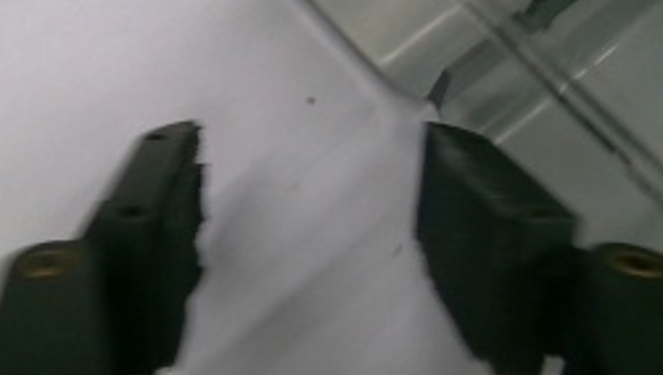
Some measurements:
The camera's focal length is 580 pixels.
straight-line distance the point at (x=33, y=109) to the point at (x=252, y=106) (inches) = 1.9
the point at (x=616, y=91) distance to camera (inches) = 4.7
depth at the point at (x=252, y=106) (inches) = 4.7
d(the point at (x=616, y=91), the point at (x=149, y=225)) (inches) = 3.8
